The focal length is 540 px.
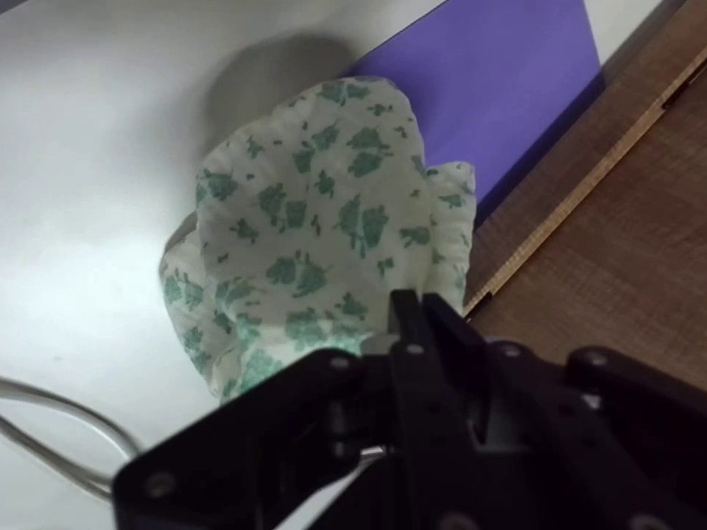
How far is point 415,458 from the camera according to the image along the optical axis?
0.084 meters

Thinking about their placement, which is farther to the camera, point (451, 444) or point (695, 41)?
point (695, 41)

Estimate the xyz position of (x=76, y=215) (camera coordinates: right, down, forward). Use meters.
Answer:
(-0.147, -0.026, 0.280)

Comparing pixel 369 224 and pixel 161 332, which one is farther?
pixel 161 332

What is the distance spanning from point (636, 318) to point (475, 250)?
3.95 inches

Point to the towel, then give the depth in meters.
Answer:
(315, 213), 0.200 meters

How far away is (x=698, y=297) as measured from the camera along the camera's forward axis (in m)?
0.305

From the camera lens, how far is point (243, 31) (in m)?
0.276

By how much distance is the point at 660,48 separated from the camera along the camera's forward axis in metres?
0.354

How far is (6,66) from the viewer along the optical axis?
24.1 centimetres

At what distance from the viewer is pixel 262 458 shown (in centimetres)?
9.4

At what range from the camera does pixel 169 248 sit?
0.983 ft

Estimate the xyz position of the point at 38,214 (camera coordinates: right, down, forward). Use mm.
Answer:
(-163, -26, 272)

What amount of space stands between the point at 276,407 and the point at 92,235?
228mm

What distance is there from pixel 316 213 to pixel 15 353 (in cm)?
21.3

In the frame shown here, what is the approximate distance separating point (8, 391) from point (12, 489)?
73 mm

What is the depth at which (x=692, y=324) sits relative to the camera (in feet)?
0.989

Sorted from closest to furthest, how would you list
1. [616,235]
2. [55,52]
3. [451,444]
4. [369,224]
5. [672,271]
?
[451,444]
[369,224]
[55,52]
[672,271]
[616,235]
